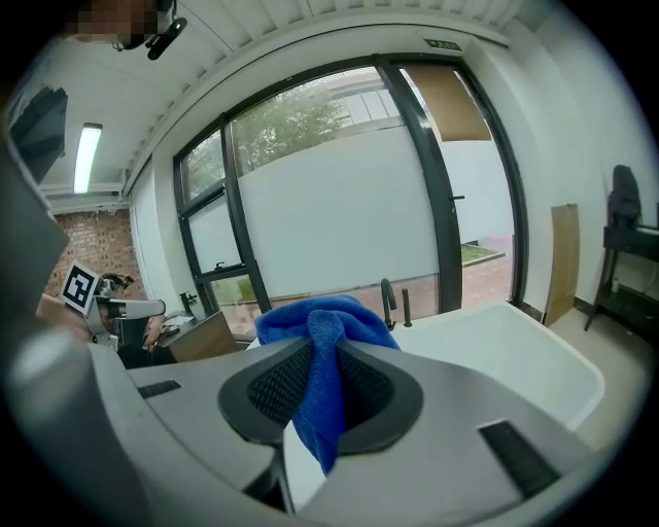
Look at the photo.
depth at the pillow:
Not in frame.
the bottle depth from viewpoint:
No bottle in view.
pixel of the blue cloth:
(x=319, y=360)
